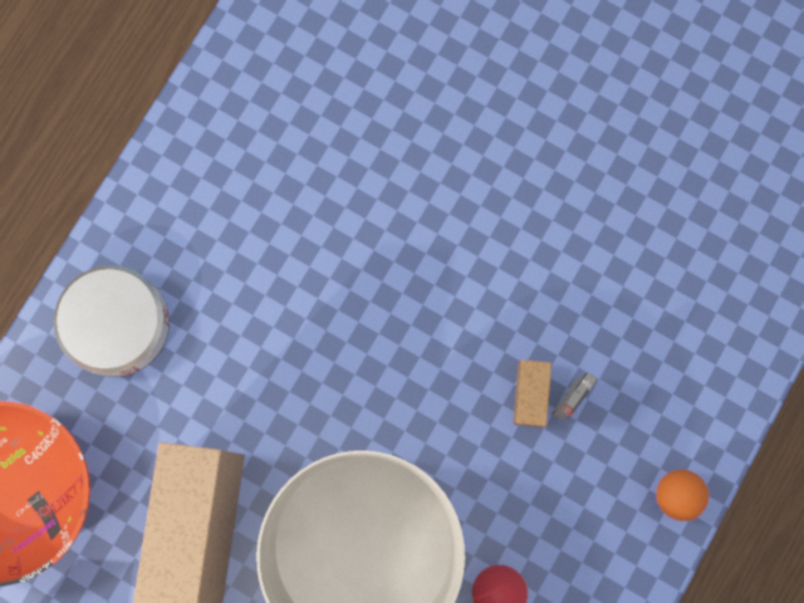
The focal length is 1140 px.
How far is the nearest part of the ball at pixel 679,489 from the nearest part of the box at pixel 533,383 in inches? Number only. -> 3.8
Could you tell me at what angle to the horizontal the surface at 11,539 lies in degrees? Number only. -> 37
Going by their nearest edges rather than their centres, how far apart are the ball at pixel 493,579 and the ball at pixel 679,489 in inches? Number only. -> 4.7
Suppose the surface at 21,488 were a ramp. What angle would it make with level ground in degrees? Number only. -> 0
